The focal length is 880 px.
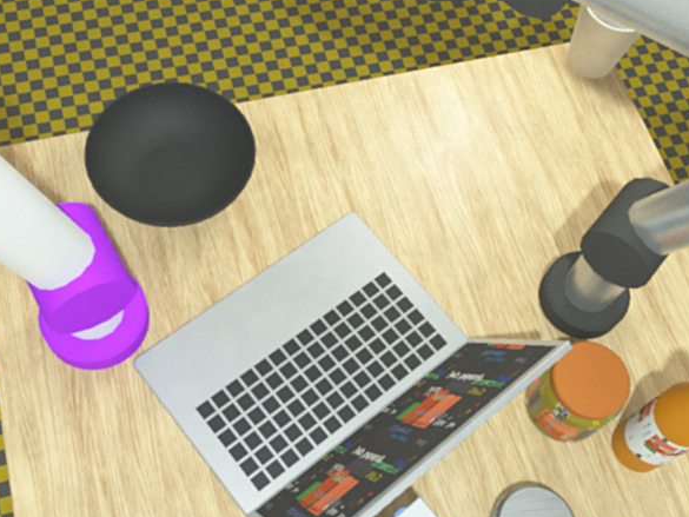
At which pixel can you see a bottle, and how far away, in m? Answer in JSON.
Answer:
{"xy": [680, 419], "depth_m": 0.817}

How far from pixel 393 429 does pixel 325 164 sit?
1.206 ft

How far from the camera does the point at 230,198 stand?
1017 mm

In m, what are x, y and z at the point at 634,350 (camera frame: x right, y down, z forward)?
(0.335, 0.106, 1.009)

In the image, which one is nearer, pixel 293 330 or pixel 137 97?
pixel 293 330

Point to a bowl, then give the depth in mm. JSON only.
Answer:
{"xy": [170, 154], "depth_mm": 1065}

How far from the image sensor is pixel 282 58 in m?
2.282

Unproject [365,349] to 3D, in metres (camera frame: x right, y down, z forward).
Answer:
(0.023, 0.100, 0.968)

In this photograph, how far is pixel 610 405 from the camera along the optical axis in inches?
34.38

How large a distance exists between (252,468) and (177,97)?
455 mm

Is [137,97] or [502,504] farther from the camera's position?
[137,97]

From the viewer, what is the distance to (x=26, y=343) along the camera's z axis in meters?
0.953

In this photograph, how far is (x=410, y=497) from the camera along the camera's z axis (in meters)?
0.915

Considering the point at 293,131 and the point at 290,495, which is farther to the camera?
the point at 293,131

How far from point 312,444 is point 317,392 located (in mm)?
56

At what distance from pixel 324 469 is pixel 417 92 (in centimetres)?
51.7

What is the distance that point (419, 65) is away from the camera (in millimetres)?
2310

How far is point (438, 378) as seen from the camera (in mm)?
919

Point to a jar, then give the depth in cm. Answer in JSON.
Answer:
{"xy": [578, 393], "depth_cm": 87.6}

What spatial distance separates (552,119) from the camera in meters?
1.141
